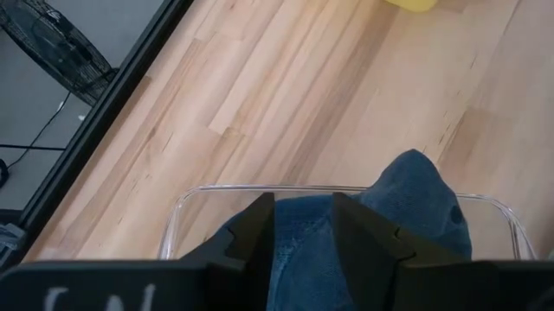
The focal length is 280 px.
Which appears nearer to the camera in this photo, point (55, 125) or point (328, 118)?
point (328, 118)

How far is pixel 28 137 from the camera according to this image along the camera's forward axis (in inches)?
58.81

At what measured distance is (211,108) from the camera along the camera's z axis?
1.177ft

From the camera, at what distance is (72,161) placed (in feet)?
1.204

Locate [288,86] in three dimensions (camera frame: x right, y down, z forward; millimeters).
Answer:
(11, -88, 345)

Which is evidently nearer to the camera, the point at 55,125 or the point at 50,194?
the point at 50,194

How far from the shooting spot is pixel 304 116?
0.330 meters

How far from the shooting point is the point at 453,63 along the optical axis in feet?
1.021

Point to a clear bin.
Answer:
(217, 192)

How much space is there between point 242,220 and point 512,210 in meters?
0.298

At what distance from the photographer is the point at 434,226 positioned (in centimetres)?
14.6

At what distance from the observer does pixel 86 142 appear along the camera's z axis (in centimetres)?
37.2

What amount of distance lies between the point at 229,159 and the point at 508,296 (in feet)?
1.025

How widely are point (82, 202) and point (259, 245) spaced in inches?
15.21

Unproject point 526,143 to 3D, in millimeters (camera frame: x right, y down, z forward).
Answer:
(246, -14, 275)

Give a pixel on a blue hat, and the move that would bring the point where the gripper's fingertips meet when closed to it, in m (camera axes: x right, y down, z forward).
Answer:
[415,199], offset (0.060, 0.002, 0.034)

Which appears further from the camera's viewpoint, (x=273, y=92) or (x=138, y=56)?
(x=138, y=56)

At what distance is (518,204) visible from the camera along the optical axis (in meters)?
0.263

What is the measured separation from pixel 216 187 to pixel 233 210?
0.034 m
